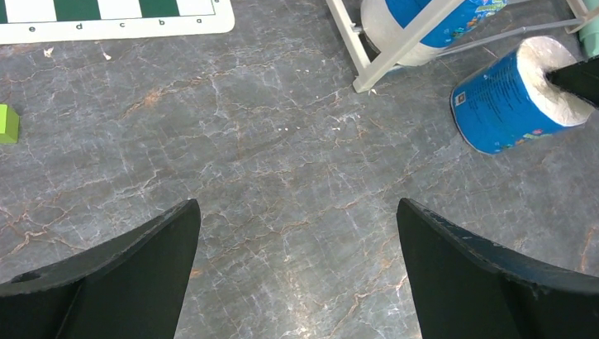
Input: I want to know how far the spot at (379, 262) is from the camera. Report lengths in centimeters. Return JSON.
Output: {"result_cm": 37}
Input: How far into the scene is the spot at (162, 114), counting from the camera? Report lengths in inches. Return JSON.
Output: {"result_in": 13}
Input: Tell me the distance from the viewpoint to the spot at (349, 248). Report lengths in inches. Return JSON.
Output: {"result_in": 14}
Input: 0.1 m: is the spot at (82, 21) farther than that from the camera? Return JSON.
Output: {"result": true}
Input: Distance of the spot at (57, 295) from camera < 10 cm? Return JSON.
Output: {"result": true}
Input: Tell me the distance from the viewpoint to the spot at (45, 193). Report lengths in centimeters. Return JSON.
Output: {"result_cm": 29}
